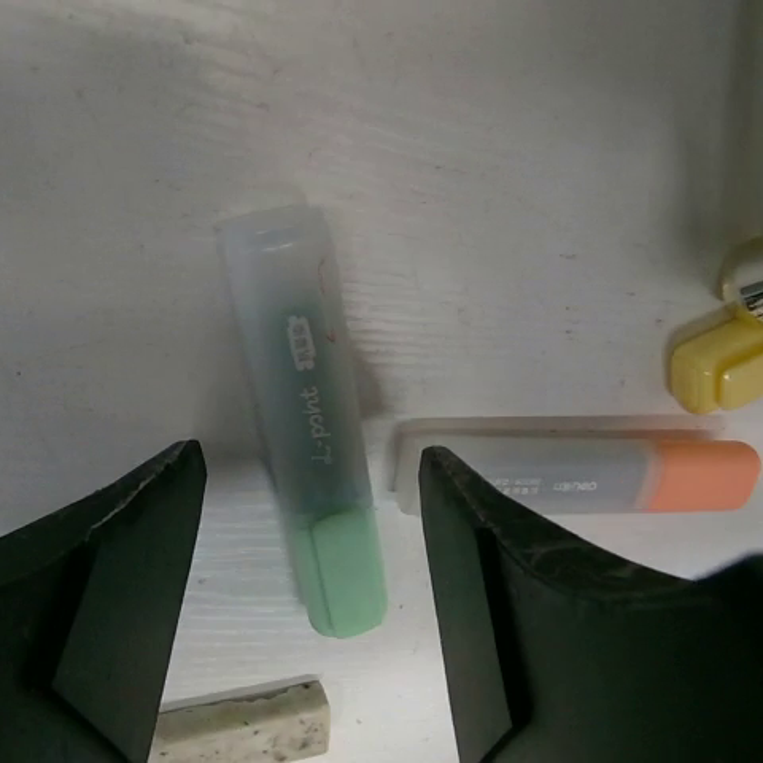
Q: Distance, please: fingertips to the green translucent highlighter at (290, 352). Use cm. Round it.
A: about 3 centimeters
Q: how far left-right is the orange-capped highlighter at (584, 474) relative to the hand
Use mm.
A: right: 78 millimeters
